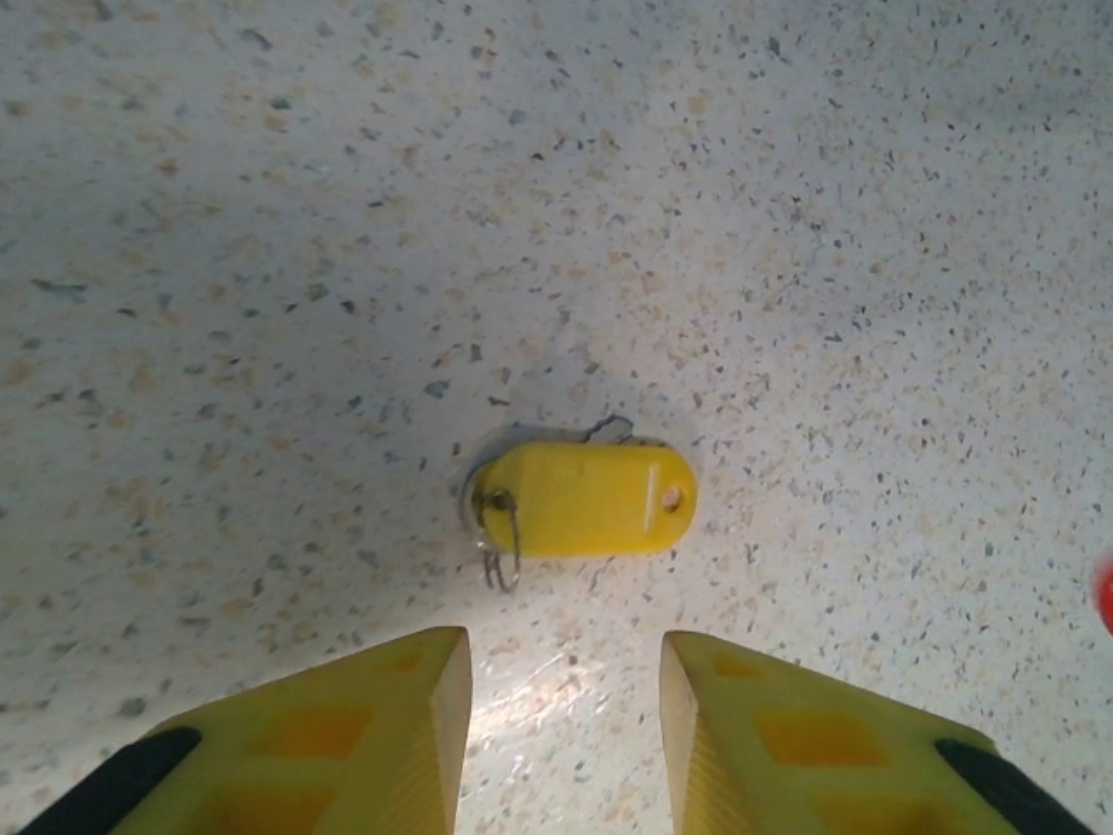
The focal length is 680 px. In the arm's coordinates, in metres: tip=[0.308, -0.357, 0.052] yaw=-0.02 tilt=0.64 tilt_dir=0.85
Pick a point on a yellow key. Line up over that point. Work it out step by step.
Yellow key: pixel (588, 500)
Going straight down, the gripper lands at: (477, 597)
Gap right in the image ≈ 0.021 m
Gap up in the image ≈ 0.018 m
Image right, in the arm's axes = (cos(yaw), sin(yaw)) = (cos(-0.02), sin(-0.02)) = (1.000, -0.020)
Image up, in the arm's axes = (-sin(yaw), cos(yaw)) = (0.020, 1.000)
Move = gap right * image right + gap up * image up = 0.021 * (1.000, -0.020) + 0.018 * (0.020, 1.000) = (0.021, 0.018) m
Goal = tip + move = (0.308, -0.357) + (0.021, 0.018) = (0.329, -0.339) m
Distance to move = sqrt(0.021^2 + 0.018^2) = 0.028 m
Already lined up (within 0.02 m)? 0.028 >= 0.02, so no
